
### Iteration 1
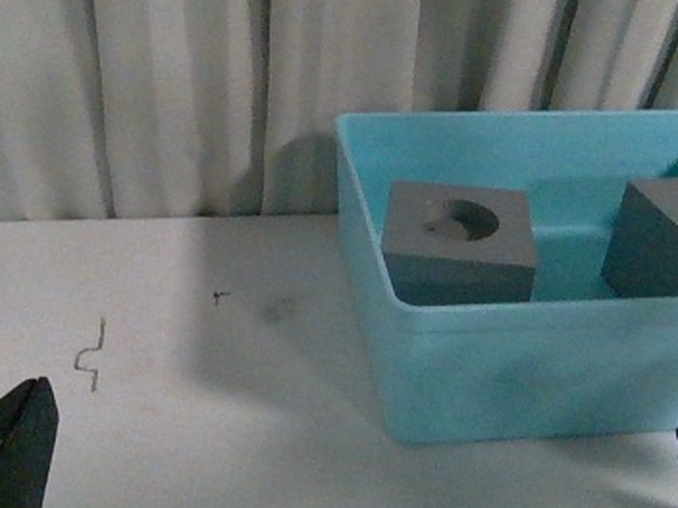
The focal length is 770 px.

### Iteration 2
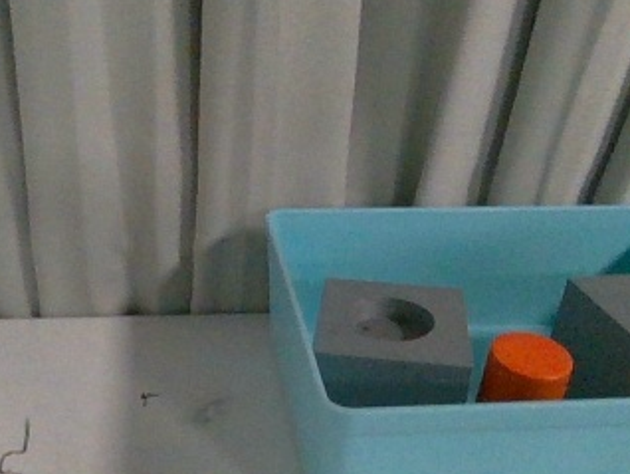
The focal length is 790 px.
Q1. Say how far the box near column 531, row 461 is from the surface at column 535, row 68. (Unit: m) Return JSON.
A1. {"value_m": 0.297}

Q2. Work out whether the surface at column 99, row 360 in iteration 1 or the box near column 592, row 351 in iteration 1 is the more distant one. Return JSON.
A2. {"value": "surface at column 99, row 360 in iteration 1"}

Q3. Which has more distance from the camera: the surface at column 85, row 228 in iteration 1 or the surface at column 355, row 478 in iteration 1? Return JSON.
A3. {"value": "surface at column 85, row 228 in iteration 1"}

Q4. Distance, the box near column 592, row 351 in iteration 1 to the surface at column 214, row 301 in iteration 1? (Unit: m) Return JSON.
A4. {"value_m": 0.256}

